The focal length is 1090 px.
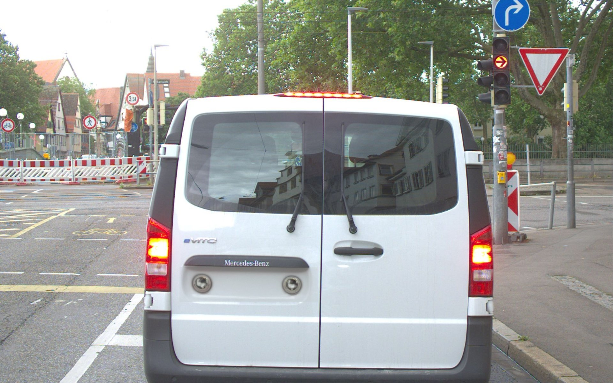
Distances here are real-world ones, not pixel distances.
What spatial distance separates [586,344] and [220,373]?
13.7 feet

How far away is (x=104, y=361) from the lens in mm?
8213

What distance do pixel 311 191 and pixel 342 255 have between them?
14.0 inches

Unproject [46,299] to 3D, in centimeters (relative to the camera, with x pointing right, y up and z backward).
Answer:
(-269, -115, -1141)

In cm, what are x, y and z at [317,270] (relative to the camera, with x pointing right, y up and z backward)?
(7, -41, -540)

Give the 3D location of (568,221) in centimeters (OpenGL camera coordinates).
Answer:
(576, -72, -2383)

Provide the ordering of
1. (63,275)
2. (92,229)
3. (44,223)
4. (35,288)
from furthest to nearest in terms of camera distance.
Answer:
(44,223), (92,229), (63,275), (35,288)

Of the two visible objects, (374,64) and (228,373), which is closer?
(228,373)

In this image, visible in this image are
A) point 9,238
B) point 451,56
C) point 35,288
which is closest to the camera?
point 35,288

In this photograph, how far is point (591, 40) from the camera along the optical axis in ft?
175

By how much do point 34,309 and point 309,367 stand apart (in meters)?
5.93

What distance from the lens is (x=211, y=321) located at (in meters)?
5.45

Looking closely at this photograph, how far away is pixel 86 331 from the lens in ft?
31.1

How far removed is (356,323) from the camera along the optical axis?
547cm

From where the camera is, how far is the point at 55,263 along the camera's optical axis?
14.6m

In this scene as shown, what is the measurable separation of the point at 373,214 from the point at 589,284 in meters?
8.11

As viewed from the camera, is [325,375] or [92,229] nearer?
[325,375]

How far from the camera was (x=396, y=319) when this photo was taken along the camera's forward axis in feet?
18.0

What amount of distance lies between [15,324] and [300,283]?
16.9 feet

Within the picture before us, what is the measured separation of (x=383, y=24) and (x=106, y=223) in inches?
896

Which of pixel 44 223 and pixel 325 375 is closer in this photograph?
pixel 325 375

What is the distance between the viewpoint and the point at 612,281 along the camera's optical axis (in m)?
12.8

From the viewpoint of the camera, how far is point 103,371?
7874mm
